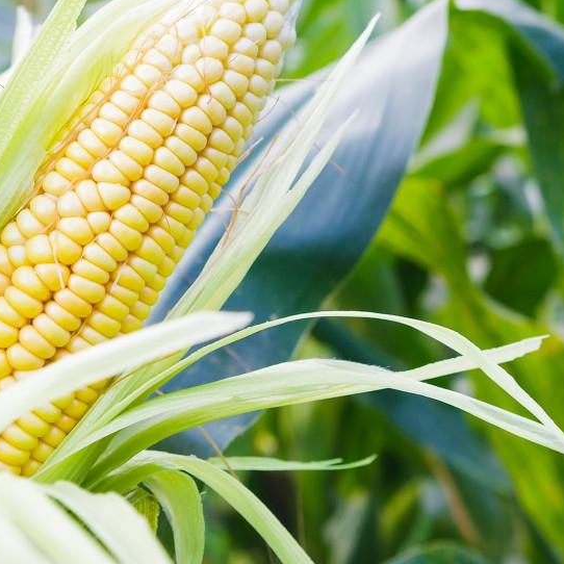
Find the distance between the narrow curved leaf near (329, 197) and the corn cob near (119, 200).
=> 11.6 cm
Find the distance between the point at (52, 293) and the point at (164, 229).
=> 3.2 cm
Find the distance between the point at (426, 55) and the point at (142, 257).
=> 16.1 cm
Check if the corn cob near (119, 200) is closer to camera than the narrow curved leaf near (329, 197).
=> yes
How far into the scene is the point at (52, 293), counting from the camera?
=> 39.5 cm
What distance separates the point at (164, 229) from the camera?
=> 39.9 cm
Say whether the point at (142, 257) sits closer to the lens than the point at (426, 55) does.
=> yes
